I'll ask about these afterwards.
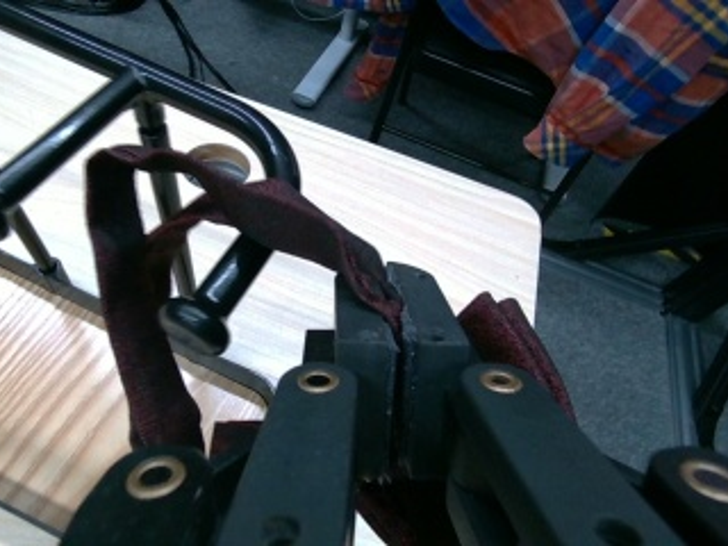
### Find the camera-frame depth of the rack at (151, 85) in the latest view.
Estimated at 116 mm.

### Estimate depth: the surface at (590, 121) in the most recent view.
833 mm.

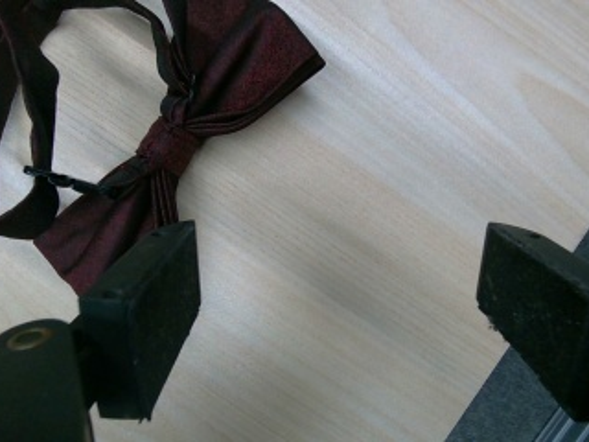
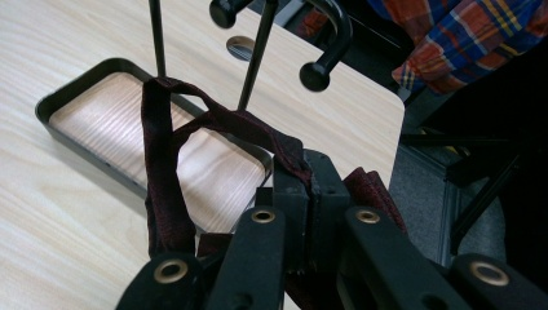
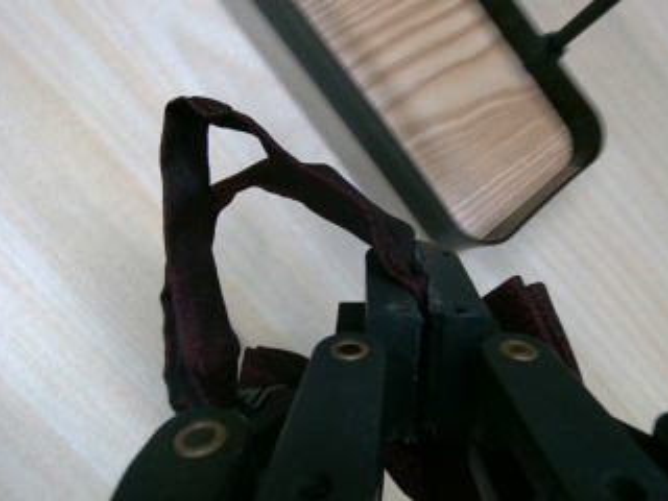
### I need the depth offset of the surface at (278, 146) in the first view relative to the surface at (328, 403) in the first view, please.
The gap is 30 mm.

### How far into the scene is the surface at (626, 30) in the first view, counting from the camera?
It's roughly 728 mm from the lens.

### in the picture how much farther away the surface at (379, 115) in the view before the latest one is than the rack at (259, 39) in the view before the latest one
226 mm behind.

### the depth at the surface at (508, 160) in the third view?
The depth is 1044 mm.

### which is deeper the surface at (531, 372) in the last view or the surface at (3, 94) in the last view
The surface at (3, 94) in the last view is deeper.

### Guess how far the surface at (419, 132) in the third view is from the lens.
I'd estimate 1357 mm.

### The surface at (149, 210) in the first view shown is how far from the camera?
327 mm, roughly.

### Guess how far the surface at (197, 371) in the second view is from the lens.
The camera is 161 mm from the surface at (197, 371) in the second view.

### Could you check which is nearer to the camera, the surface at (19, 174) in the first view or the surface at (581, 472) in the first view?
The surface at (581, 472) in the first view is closer.

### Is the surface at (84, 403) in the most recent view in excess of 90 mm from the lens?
yes

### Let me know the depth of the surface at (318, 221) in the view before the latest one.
Around 79 mm.

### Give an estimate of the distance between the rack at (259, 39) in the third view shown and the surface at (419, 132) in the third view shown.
They're about 1378 mm apart.

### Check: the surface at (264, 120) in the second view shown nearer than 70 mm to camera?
no

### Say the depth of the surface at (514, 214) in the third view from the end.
Somewhere near 159 mm.

